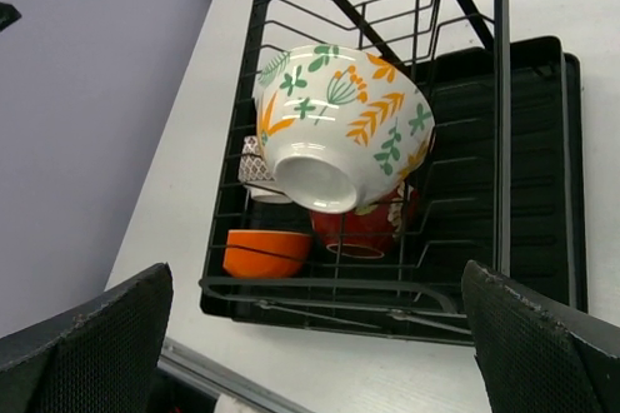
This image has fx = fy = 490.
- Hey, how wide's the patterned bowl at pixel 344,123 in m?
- 0.104 meters.
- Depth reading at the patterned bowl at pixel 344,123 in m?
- 0.263 meters.
